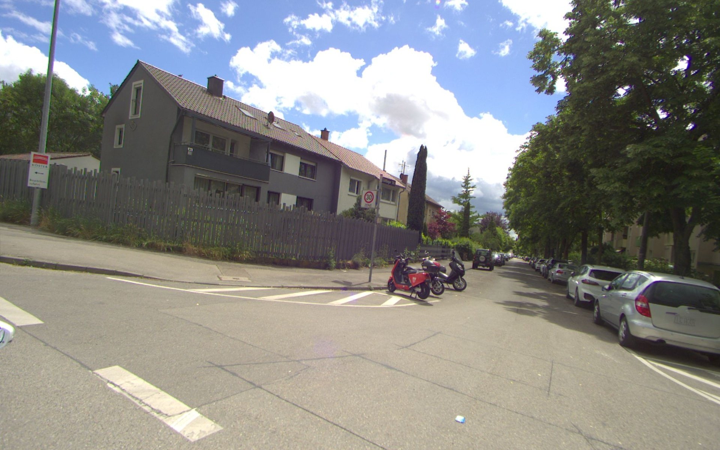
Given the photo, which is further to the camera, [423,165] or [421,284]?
[423,165]

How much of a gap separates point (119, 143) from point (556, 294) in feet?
86.7

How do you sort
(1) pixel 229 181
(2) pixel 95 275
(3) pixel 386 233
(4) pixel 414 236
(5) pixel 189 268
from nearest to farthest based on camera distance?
(2) pixel 95 275
(5) pixel 189 268
(3) pixel 386 233
(1) pixel 229 181
(4) pixel 414 236

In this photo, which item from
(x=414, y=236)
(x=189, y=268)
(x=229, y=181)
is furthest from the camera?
(x=414, y=236)

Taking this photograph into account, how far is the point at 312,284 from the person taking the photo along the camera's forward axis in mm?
9912

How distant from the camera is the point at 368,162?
36.7 m

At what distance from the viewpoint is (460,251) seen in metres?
43.8

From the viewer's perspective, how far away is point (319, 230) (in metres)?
13.5

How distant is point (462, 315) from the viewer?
8.68m

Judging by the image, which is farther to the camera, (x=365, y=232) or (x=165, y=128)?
(x=165, y=128)

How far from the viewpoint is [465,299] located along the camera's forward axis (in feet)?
37.6

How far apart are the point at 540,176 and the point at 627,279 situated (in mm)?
17937

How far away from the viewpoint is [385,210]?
3404cm

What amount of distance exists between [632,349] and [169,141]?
68.1ft

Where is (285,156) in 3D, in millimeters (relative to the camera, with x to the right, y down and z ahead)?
(-5257, -5158, 25401)

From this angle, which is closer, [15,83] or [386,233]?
[386,233]

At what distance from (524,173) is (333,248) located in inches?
805

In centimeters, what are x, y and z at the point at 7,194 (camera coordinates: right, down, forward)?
(-1166, -129, 1219)

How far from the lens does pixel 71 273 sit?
281 inches

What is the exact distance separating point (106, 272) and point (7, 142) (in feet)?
96.7

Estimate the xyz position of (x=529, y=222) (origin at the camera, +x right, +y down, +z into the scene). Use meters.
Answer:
(14.94, -1.04, 33.00)

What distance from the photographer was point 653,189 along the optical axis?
12164mm

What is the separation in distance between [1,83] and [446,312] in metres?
37.1
